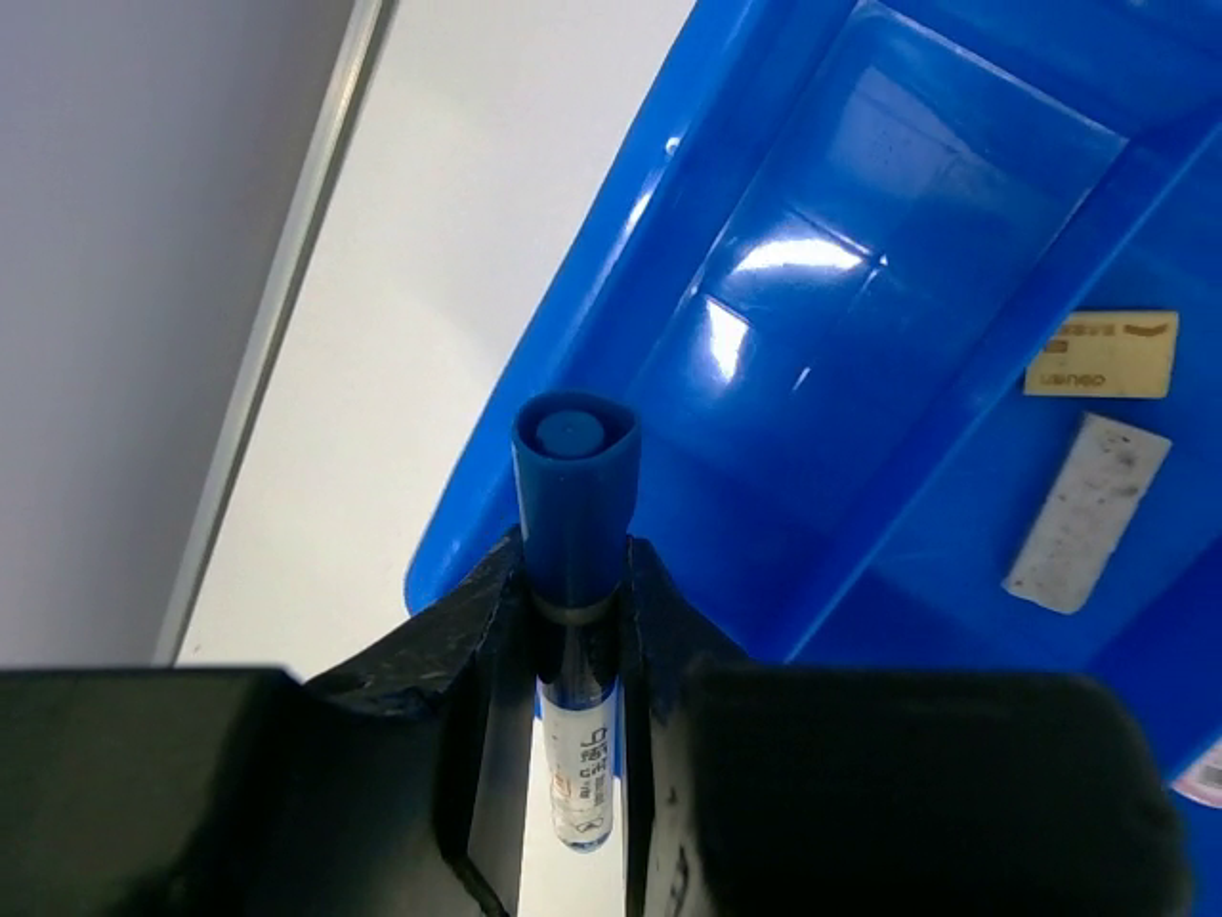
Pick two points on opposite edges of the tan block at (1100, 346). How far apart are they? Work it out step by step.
True size ≈ 2.3 cm
Edges: (1100, 310), (1100, 398)
Size in the image = 398 - 310 = 88 px
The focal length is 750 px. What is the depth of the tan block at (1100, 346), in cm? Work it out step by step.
Depth = focal length · true size / size in the image = 750 · 2.3 / 88 = 19.6 cm
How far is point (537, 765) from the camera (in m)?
0.30
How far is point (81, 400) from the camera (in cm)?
27.5
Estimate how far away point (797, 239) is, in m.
0.21
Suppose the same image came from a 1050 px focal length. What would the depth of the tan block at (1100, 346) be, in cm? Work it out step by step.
Depth = focal length · true size / size in the image = 1050 · 2.3 / 88 = 27.4 cm
